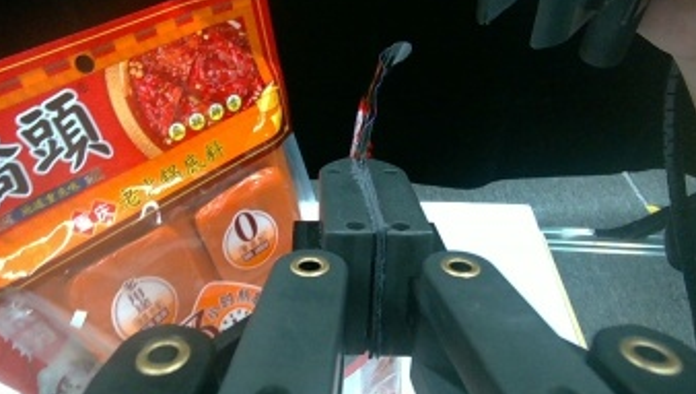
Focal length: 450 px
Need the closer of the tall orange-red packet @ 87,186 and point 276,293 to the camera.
Looks like point 276,293.
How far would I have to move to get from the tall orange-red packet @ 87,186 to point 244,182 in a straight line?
Estimated: 8cm.
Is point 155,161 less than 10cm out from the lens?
No.
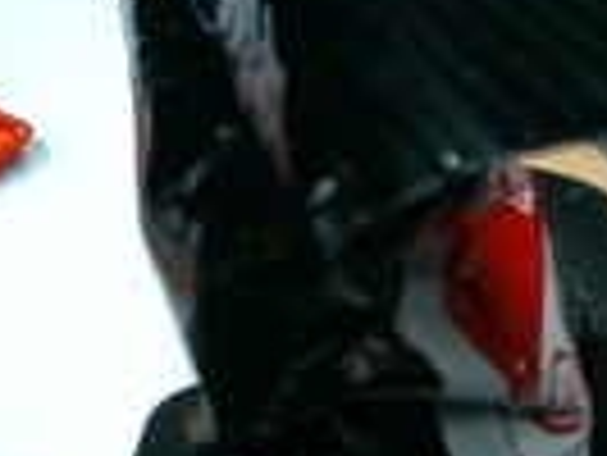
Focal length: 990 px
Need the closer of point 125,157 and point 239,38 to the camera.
Looks like point 239,38.
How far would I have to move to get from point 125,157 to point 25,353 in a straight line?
Estimated: 10cm.
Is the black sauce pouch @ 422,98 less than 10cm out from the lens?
Yes.
